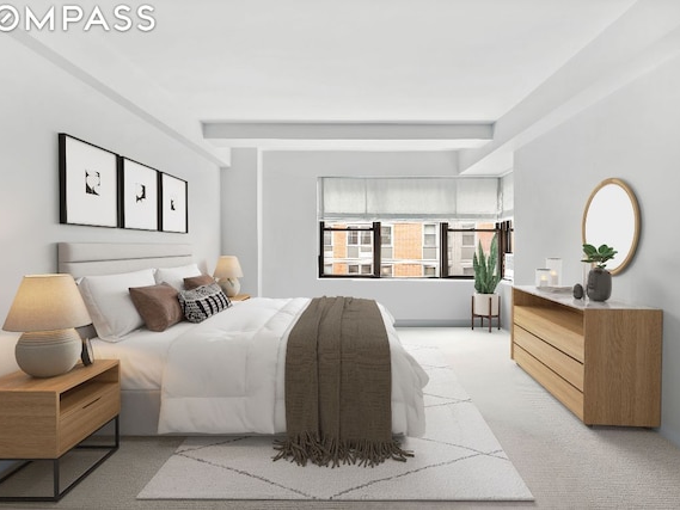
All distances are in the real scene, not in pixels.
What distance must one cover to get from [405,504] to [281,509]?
570mm

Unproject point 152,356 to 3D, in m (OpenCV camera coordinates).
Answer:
(-1.13, 0.61, 2.92)

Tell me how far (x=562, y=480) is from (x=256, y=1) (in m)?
3.04

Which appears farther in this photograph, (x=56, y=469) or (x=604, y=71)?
(x=604, y=71)

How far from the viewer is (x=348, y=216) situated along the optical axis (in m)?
6.99

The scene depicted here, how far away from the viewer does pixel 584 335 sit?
10.1ft

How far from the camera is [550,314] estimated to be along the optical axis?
411 centimetres

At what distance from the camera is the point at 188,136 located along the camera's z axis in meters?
4.84

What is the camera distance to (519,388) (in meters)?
3.98

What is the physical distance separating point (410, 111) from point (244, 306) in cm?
256

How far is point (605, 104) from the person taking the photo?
12.1ft

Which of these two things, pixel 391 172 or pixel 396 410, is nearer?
pixel 396 410

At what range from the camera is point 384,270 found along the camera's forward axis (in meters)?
7.21

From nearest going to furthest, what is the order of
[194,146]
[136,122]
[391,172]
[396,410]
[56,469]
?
[56,469] → [396,410] → [136,122] → [194,146] → [391,172]

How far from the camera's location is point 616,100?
3.53m

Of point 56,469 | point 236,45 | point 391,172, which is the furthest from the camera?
point 391,172

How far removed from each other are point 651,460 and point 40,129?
3.95 meters

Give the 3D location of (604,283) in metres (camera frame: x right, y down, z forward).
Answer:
(1.81, 0.20, 3.30)

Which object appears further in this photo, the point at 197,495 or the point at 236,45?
the point at 236,45

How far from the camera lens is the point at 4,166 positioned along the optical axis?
2532mm

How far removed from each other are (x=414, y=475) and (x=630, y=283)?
6.94ft

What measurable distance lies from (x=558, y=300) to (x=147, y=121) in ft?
12.0

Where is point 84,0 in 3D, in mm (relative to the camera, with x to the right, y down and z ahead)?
(-1434, -1427, 2707)
